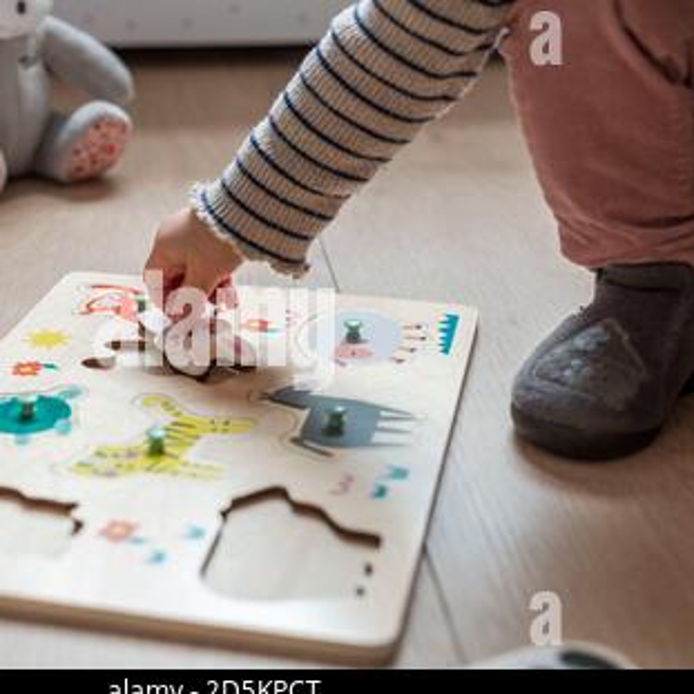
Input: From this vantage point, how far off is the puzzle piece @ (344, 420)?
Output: Its depth is about 793 mm.
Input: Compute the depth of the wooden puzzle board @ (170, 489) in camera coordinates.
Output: Around 740 mm.
